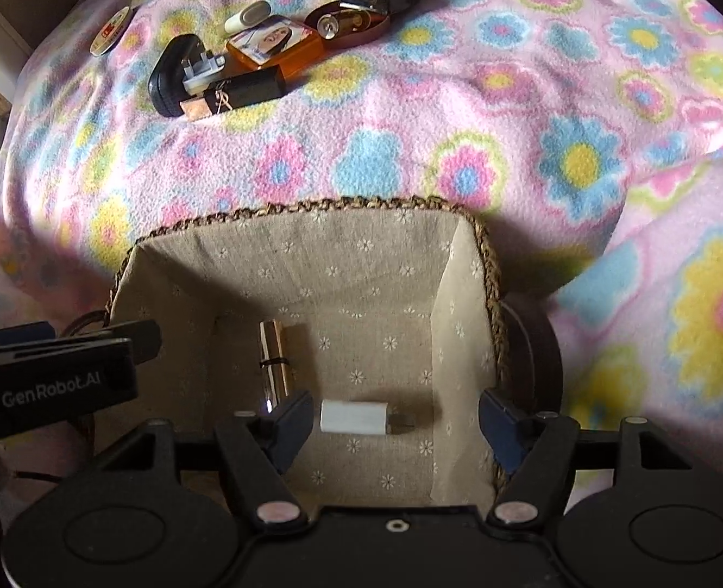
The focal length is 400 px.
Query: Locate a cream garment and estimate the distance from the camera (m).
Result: No cream garment in this image.
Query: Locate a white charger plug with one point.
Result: column 354, row 417
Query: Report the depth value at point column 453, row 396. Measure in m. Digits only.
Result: 0.220
